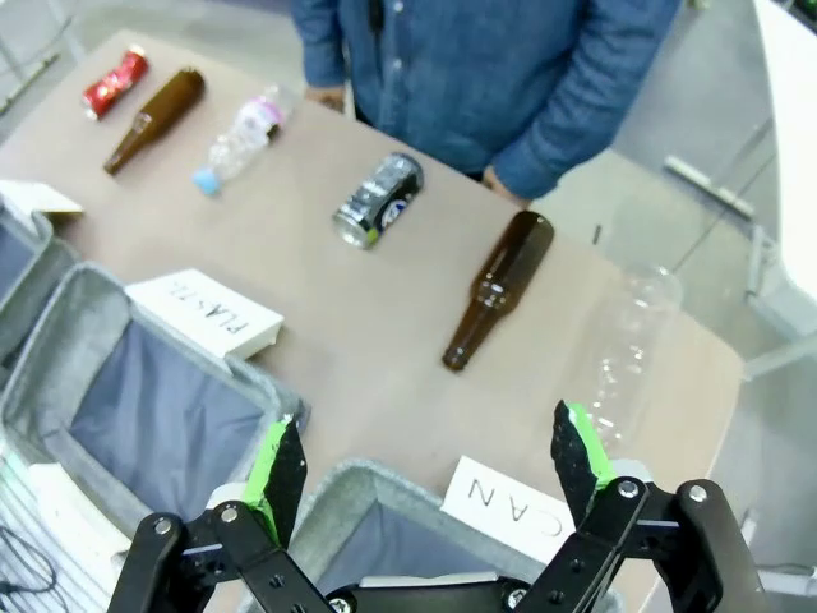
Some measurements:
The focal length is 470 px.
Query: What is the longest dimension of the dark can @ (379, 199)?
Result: 12.3cm
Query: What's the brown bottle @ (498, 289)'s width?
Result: 5.1cm
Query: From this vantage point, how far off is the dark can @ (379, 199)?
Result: 49.6cm
